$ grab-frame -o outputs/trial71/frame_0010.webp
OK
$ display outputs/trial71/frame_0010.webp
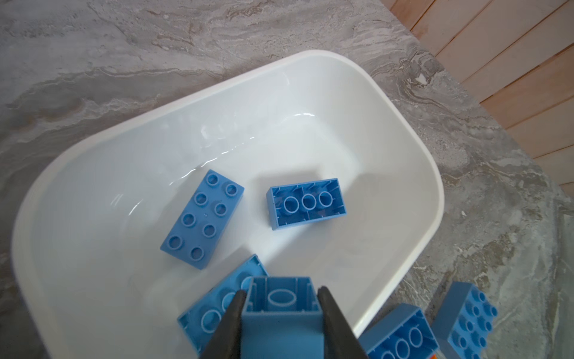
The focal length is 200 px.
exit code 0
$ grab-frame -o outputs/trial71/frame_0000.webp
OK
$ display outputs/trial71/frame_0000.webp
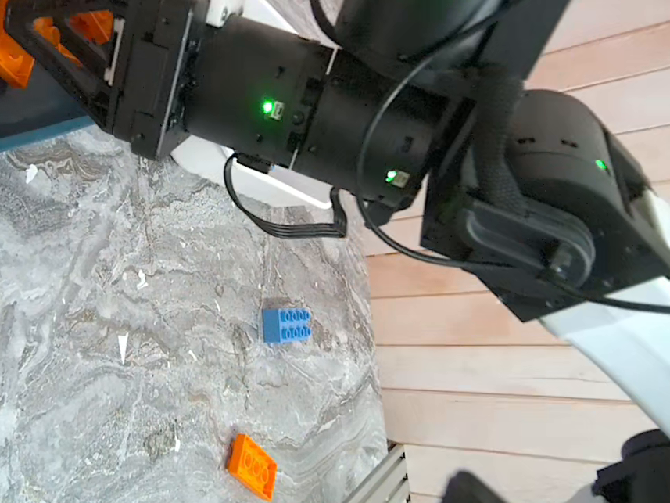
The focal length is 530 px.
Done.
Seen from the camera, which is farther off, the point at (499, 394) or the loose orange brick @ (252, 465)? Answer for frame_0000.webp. The point at (499, 394)
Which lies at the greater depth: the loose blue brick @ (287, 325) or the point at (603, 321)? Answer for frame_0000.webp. The loose blue brick @ (287, 325)
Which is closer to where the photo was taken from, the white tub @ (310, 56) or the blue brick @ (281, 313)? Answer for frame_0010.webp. The blue brick
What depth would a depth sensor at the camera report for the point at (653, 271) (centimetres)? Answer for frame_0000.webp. 24.8 cm
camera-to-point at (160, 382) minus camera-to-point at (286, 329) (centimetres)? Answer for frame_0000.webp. -15.8 cm
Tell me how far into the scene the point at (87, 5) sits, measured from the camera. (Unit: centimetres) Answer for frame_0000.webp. 21.2 cm
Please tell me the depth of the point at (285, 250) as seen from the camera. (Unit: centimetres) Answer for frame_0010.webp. 17.5 cm
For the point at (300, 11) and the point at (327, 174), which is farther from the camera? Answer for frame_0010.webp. The point at (300, 11)
